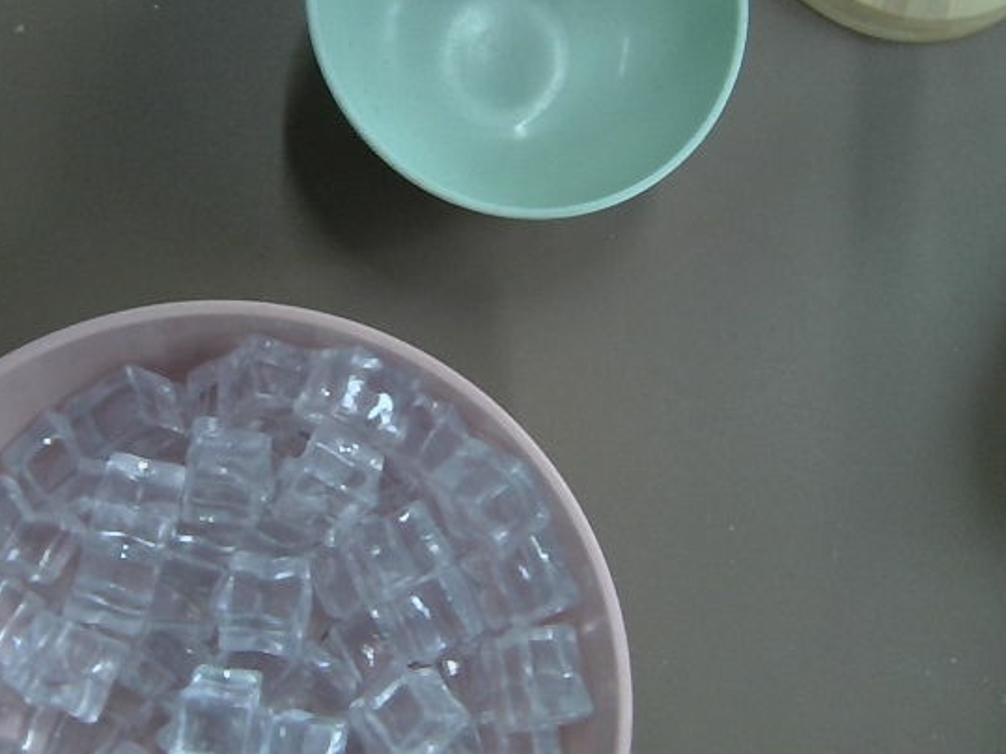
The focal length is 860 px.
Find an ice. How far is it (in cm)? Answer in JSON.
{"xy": [265, 596], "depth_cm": 24.7}
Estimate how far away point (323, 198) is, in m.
0.307
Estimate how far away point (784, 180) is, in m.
0.324
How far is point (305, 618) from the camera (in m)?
0.247
